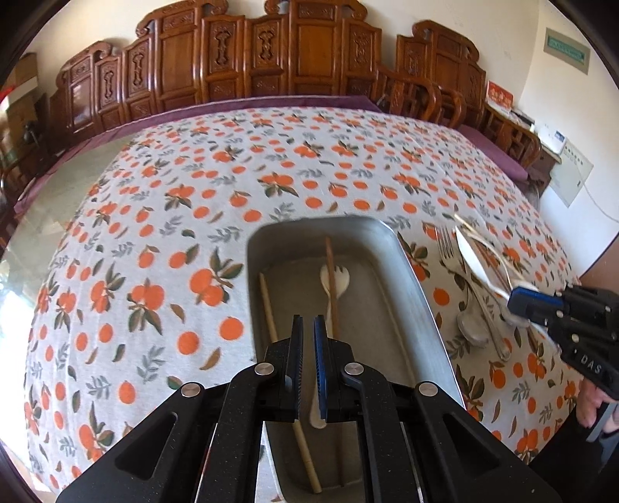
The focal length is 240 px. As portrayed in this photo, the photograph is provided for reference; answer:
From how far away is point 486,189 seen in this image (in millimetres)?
382

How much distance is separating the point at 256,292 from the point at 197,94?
1.242 m

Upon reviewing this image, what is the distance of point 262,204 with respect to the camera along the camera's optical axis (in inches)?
11.16

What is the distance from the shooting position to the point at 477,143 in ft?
2.728

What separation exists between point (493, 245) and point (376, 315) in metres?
0.241

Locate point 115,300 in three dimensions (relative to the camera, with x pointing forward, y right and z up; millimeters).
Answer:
(189, -207, -39)

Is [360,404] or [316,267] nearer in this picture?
[360,404]

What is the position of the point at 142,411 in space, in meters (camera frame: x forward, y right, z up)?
(0.132, -0.140, -0.124)

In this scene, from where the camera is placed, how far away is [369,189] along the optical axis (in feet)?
1.044

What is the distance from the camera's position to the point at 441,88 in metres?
0.641

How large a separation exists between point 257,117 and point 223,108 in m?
0.561

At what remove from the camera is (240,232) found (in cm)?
25.4

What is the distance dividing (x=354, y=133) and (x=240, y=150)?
243 mm

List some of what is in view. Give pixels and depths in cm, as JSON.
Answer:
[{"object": "cream spork", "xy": [339, 278], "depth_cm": 20.3}]

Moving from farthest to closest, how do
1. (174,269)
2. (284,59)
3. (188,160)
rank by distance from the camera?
(284,59)
(188,160)
(174,269)

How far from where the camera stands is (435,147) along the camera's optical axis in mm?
463

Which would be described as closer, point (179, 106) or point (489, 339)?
point (489, 339)

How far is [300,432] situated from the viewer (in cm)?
14.2
